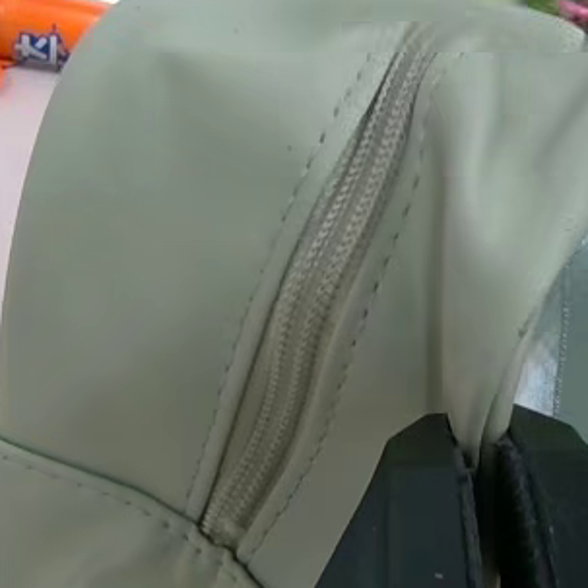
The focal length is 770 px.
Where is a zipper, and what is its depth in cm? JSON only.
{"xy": [336, 237], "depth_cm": 11.2}
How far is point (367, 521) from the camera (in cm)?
7.2
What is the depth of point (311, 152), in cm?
11.3
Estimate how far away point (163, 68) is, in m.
0.127
